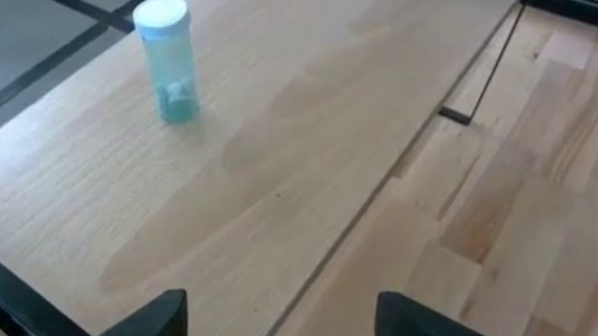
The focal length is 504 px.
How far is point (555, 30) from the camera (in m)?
0.560
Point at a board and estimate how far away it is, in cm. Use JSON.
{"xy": [257, 164], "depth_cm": 26.2}
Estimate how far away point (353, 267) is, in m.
0.394
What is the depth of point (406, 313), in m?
0.092
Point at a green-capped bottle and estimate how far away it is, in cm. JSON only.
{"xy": [166, 57], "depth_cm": 25.0}
